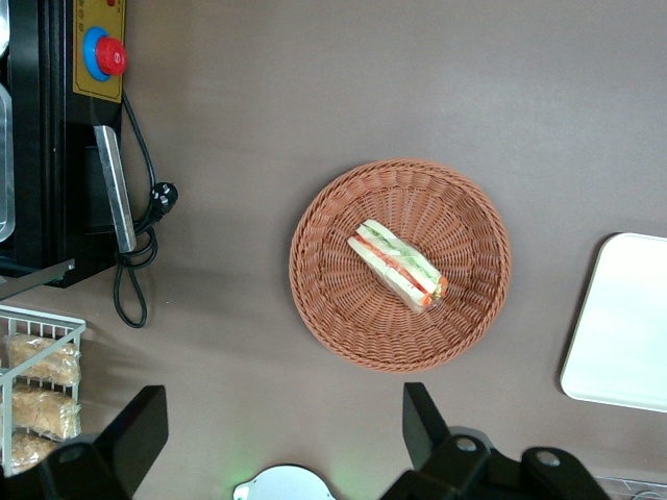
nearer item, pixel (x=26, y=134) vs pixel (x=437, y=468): Pixel (x=437, y=468).
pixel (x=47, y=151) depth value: 42.1 cm.
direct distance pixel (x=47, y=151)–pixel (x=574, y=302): 70.3 cm.
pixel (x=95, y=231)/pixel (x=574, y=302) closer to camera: Pixel (x=95, y=231).
